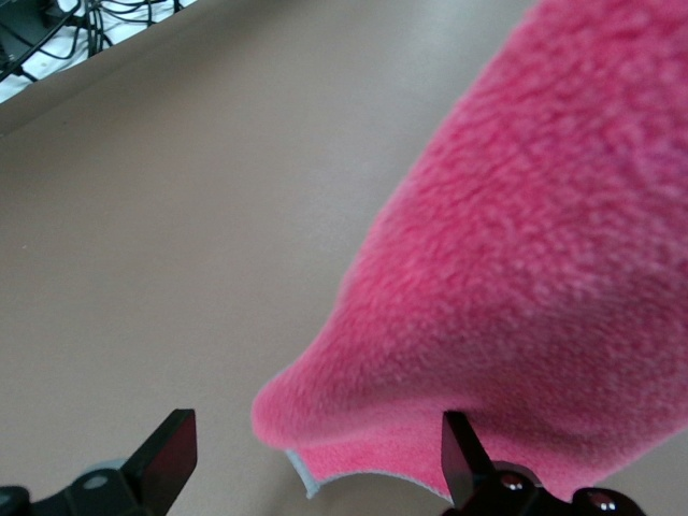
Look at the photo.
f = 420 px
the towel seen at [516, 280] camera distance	9.9 centimeters
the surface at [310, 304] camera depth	38.2 centimeters
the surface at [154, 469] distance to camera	11.8 centimeters
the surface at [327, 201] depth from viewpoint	45.7 centimeters
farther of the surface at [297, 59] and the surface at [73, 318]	The surface at [297, 59]
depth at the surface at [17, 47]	48.2 centimeters
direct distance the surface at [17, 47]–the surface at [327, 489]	58.4 centimeters
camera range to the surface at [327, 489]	30.0 centimeters
